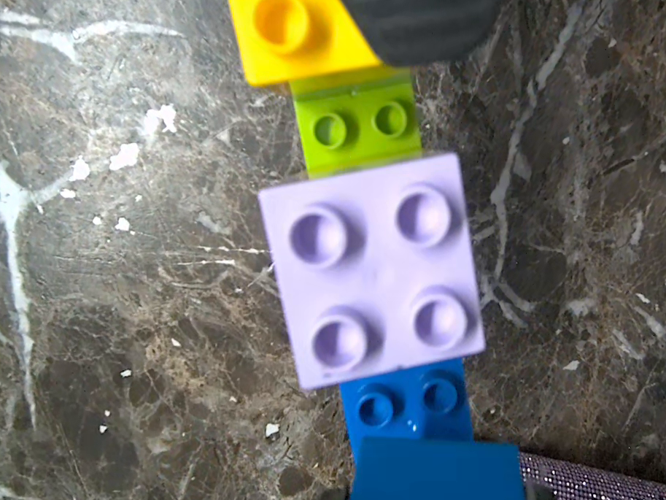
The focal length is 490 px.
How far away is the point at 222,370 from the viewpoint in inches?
10.12

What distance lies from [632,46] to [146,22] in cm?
21.7

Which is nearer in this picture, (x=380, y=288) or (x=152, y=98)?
(x=380, y=288)

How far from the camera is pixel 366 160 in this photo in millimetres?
82

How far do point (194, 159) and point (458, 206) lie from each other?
18.0cm

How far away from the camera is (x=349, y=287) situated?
81mm

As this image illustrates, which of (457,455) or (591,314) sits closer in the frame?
(457,455)

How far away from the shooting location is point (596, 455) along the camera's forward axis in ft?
0.837

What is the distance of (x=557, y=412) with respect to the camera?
0.251 m

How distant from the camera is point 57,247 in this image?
0.248m

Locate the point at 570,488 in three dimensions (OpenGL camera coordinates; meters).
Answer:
(0.117, -0.109, -0.227)

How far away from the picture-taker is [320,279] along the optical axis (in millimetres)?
81

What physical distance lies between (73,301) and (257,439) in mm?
106

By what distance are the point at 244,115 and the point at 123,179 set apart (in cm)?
6.0

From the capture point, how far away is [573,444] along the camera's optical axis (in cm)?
25.4

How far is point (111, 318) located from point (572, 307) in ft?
0.736

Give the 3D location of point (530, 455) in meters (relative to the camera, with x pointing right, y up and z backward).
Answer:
(0.105, -0.101, -0.247)

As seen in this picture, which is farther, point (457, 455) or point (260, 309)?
point (260, 309)

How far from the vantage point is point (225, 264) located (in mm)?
245

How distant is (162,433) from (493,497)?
217 mm

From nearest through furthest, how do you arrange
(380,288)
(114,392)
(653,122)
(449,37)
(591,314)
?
(449,37) < (380,288) < (653,122) < (591,314) < (114,392)

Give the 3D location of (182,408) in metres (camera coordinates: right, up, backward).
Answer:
(-0.070, -0.072, -0.263)

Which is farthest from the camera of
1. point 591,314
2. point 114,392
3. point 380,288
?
point 114,392
